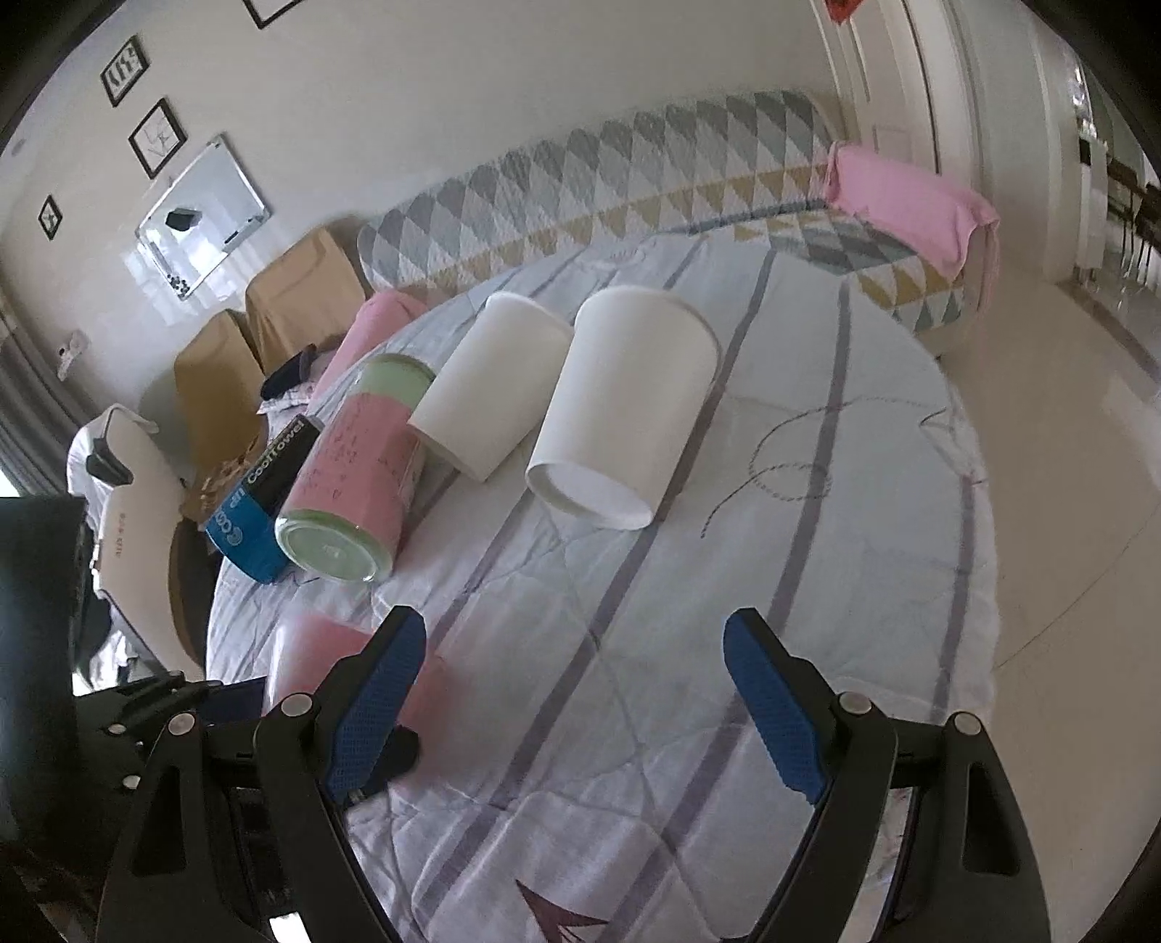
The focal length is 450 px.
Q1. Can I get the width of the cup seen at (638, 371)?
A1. around 2.2in

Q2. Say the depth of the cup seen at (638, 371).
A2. around 6.4in

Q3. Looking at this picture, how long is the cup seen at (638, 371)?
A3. around 4.0in

